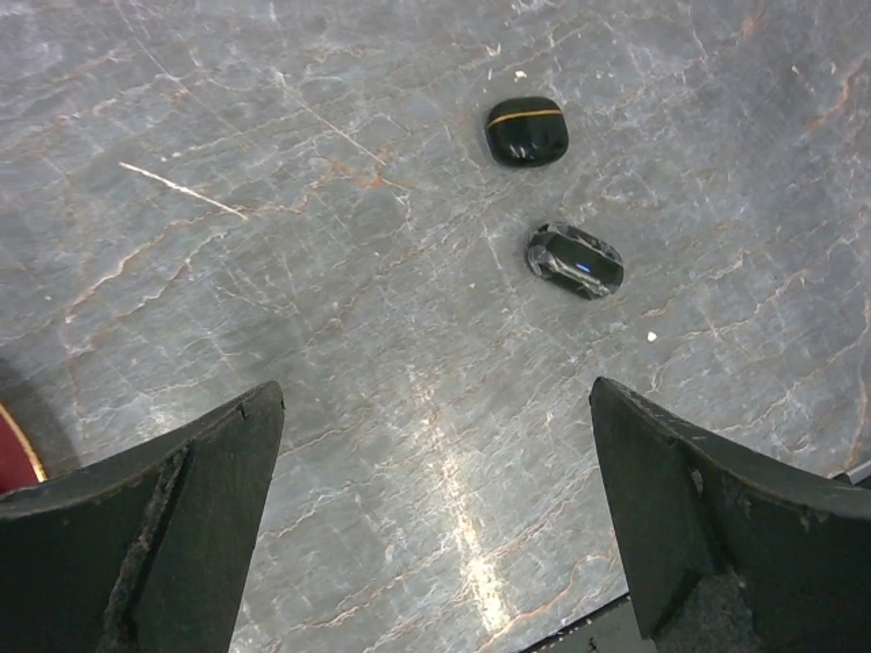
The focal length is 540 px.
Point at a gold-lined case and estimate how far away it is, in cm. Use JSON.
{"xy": [527, 129], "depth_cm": 33.5}
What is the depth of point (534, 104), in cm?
34.1
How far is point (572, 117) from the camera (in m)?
0.38
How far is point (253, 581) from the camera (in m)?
0.28
